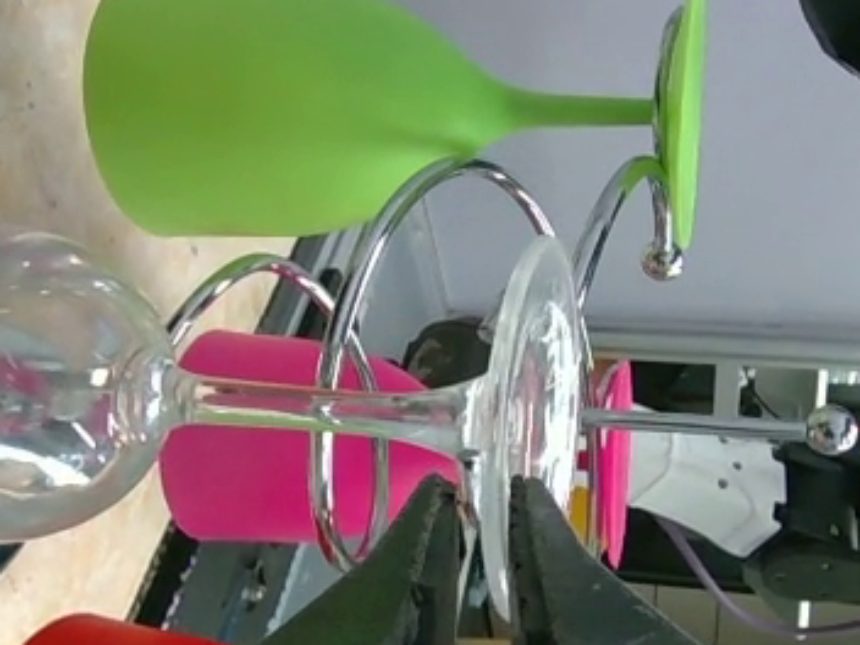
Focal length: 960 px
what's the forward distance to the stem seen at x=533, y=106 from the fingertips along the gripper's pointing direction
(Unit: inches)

6.1 in

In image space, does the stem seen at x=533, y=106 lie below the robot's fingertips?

no

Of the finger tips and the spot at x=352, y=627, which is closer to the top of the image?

the finger tips

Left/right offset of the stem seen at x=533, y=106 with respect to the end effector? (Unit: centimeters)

right: 1.3 cm

